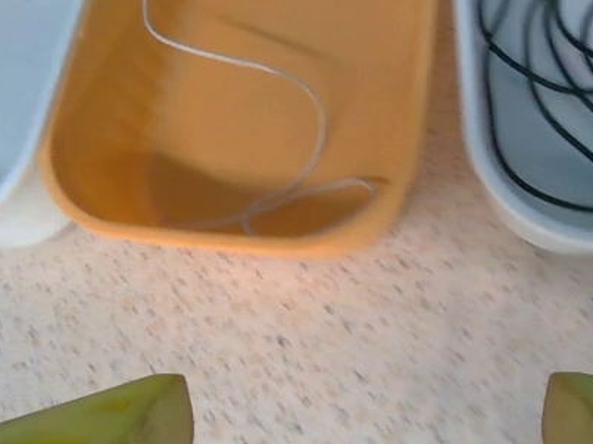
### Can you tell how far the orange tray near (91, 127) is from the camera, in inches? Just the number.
10.9

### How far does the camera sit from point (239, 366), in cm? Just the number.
27.3

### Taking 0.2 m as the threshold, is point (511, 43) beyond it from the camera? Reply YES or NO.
YES

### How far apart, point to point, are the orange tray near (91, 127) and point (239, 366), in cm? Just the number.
13.1

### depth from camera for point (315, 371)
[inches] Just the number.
10.4

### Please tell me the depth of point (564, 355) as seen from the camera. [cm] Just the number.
24.0

